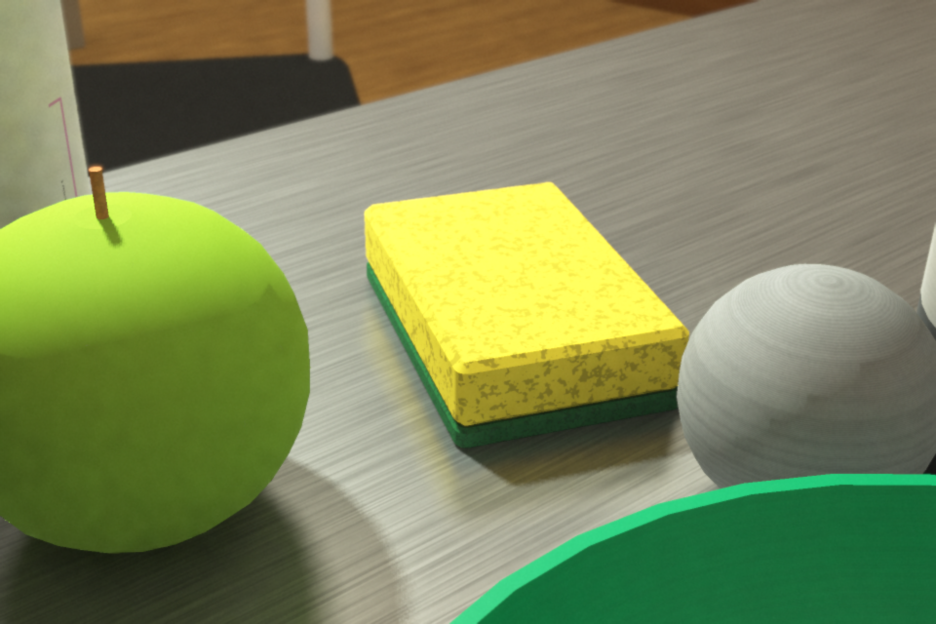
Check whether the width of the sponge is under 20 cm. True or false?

True

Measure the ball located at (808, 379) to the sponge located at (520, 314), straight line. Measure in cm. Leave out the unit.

8.5

